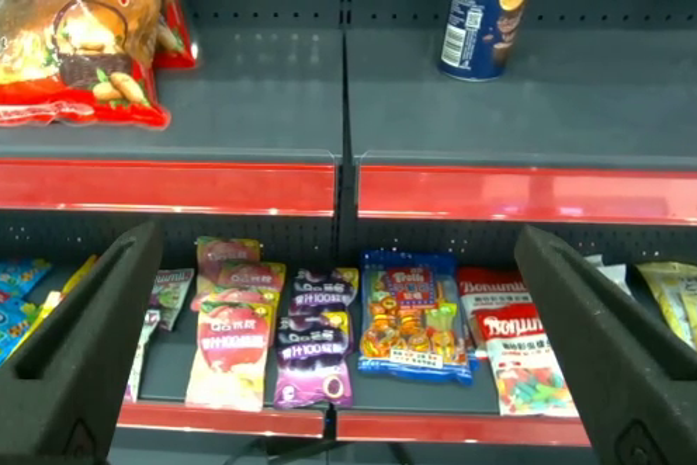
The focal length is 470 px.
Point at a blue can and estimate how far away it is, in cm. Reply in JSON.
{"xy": [484, 55], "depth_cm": 43.4}
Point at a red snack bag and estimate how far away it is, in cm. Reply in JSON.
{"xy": [65, 55], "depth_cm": 37.8}
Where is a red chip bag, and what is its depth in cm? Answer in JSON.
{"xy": [177, 47], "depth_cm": 47.3}
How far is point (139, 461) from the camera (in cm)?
94.1
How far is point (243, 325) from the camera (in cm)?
68.5
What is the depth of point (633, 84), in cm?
44.6
